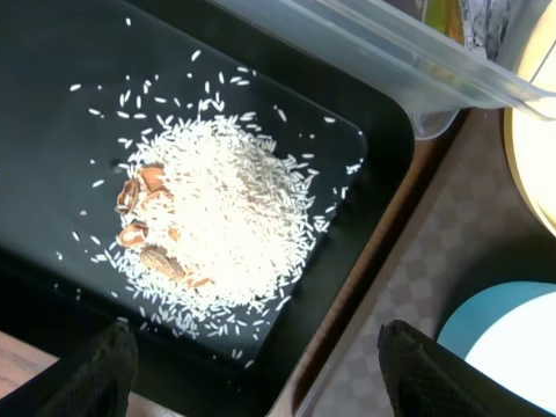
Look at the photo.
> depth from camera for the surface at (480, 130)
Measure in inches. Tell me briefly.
Somewhere near 8.7 in.
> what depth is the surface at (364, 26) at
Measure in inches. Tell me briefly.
The depth is 5.0 in.
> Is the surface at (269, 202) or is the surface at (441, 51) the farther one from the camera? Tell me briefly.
The surface at (269, 202) is further.
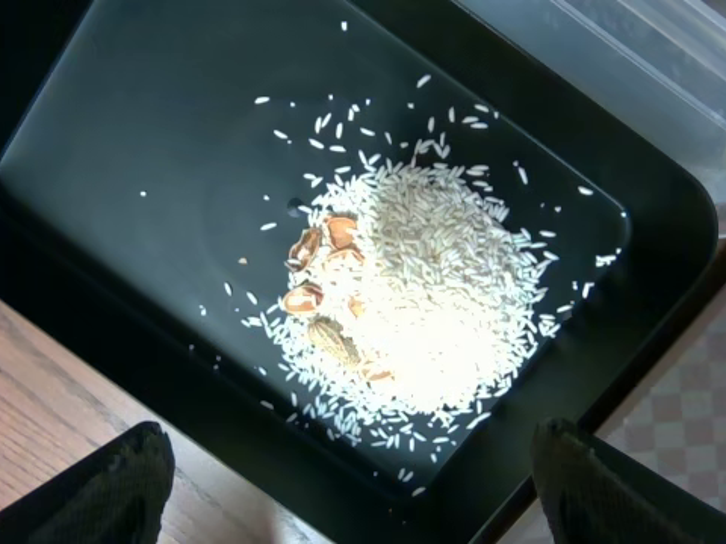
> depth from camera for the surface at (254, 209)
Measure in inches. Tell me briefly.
Somewhere near 8.5 in.
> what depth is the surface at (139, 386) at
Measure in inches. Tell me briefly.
The depth is 7.5 in.
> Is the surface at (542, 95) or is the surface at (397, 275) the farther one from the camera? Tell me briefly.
The surface at (397, 275) is further.
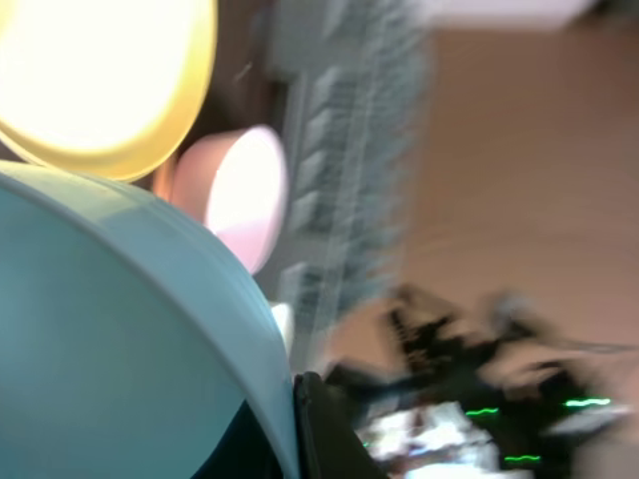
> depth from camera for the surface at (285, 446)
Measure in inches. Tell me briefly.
Somewhere near 2.4 in.
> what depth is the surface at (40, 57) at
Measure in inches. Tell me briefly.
The depth is 7.4 in.
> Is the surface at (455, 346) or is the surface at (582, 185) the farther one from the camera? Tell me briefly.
The surface at (582, 185) is further.
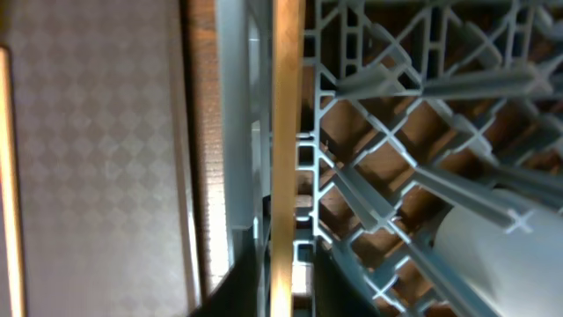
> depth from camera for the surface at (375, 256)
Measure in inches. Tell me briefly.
Somewhere near 8.3 in.
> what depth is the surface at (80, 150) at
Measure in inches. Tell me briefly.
The depth is 7.8 in.
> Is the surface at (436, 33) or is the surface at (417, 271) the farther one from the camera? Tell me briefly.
The surface at (417, 271) is further.
